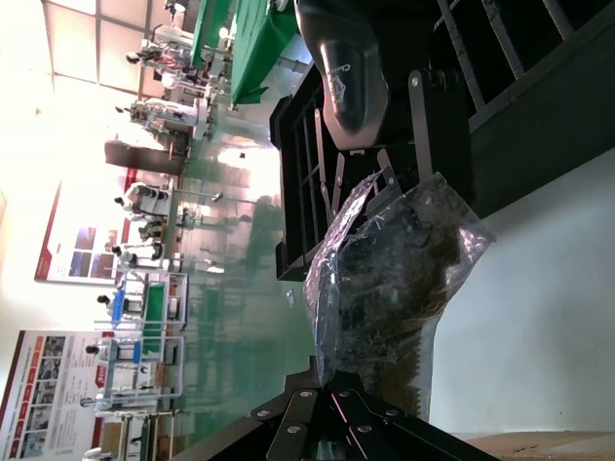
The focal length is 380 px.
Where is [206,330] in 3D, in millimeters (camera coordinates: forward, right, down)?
(5276, -1401, 1386)

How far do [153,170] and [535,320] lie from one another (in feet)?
26.57

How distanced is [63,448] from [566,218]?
306.65 inches

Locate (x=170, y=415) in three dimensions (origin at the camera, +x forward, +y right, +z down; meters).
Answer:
(5.870, -2.125, 2.862)

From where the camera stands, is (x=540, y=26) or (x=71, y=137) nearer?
(x=540, y=26)

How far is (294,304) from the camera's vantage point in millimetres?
2886

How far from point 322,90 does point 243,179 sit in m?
3.83

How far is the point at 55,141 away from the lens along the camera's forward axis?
741.3cm

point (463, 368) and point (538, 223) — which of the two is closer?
point (538, 223)

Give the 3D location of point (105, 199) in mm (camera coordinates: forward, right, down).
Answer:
(7490, -3989, -617)

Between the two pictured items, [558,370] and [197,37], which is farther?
[197,37]

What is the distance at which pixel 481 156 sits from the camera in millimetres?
352

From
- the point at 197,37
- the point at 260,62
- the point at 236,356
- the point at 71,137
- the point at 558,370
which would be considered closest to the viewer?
the point at 558,370

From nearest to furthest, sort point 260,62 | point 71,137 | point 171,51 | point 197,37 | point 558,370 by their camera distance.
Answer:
point 558,370
point 260,62
point 197,37
point 171,51
point 71,137

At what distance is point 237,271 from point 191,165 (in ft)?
13.66

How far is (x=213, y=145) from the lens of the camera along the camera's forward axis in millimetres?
6047

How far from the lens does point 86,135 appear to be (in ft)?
24.99

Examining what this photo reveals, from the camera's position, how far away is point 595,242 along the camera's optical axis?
1.156 ft

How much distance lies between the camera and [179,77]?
19.336ft

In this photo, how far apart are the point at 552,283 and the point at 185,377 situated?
21.625ft

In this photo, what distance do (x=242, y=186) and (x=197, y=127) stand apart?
2.59m

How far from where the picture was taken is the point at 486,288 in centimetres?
45.1

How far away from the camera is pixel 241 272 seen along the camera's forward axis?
4.15m
